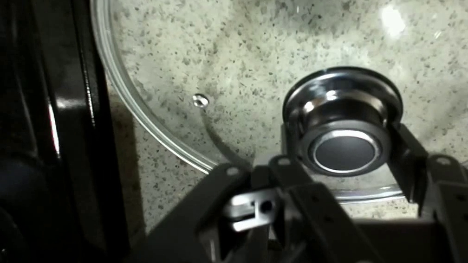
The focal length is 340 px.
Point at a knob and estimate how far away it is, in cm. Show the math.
Pixel: (342, 117)
Opposite edges: (325, 175), (353, 66)
Size in pixels = sqrt((353 - 325)^2 + (175 - 66)^2) = 113 px
Physical size ≈ 5.4 cm
Depth = focal length * physical size / size in pixels = 340 * 5.4 / 113 = 16.2 cm
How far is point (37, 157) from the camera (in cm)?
24.6
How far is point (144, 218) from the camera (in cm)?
34.0
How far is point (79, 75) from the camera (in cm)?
26.2
